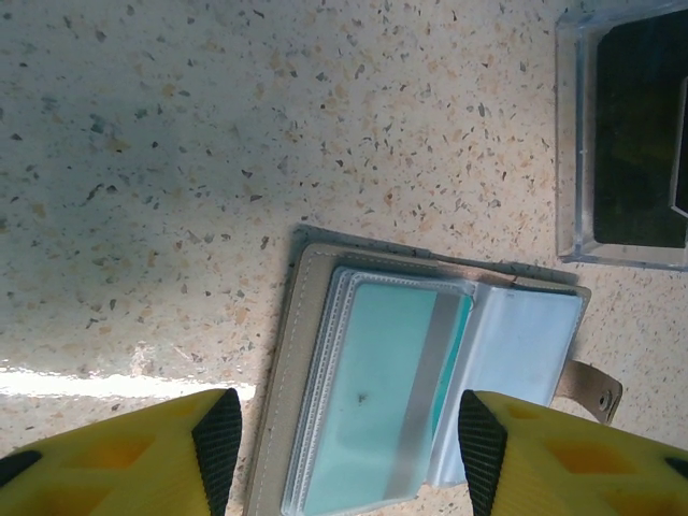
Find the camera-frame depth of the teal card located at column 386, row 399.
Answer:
15.2 centimetres
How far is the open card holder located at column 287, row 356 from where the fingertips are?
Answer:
4.8 centimetres
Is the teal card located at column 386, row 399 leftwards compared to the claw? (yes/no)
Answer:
no
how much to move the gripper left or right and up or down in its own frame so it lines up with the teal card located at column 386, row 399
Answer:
right: 1.3 centimetres / down: 4.3 centimetres
